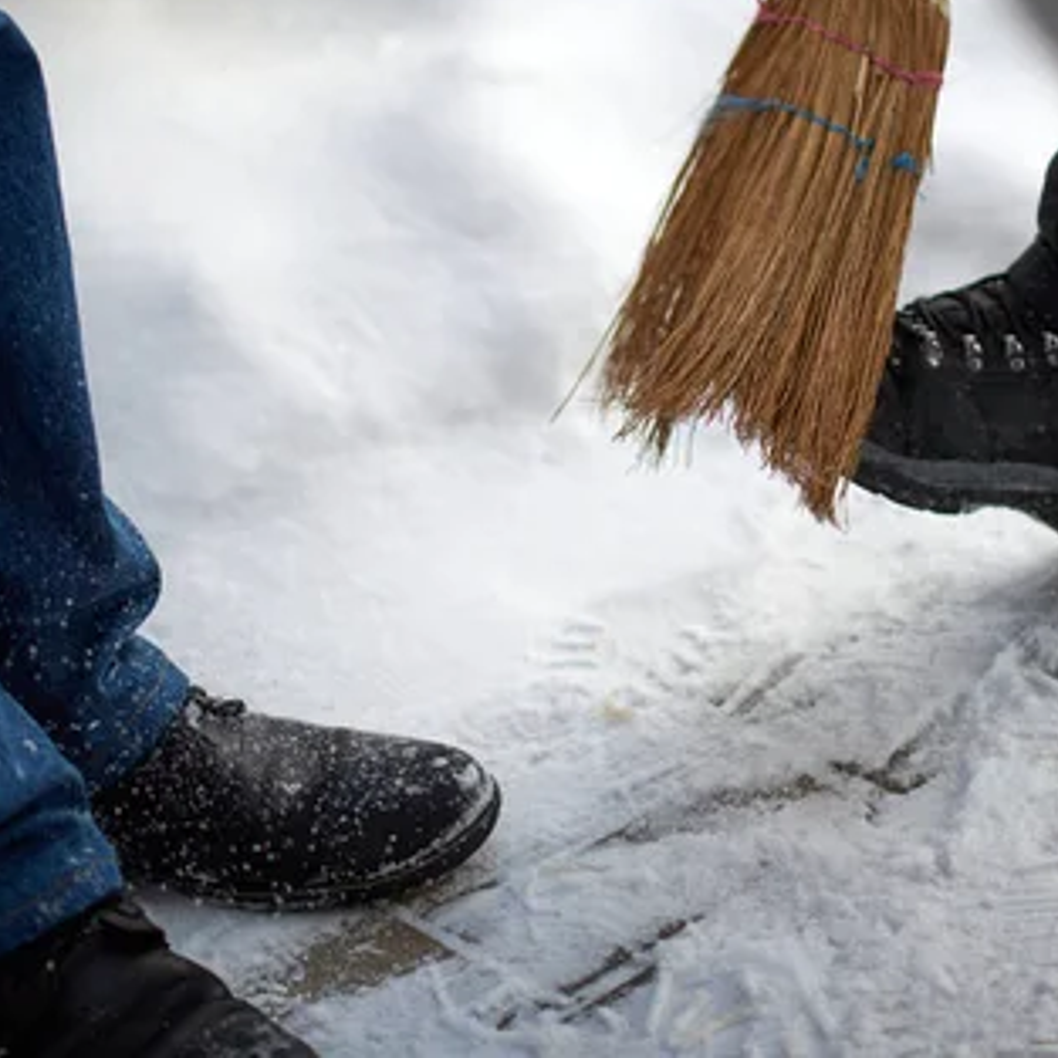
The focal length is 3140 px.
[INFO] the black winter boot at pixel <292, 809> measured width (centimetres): 12.0
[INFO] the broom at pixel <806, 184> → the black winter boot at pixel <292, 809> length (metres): 0.540
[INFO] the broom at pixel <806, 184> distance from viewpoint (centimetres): 213.0
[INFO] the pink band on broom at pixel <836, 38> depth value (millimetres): 2123
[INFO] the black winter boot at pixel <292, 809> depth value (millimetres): 2028
